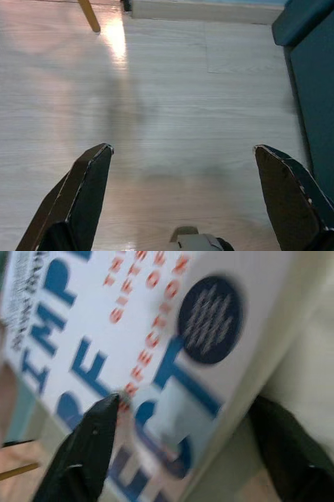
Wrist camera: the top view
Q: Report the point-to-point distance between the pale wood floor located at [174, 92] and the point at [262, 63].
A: 29.2 centimetres.
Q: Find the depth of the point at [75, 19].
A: 67.3 centimetres.
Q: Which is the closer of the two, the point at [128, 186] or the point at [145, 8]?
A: The point at [128, 186].
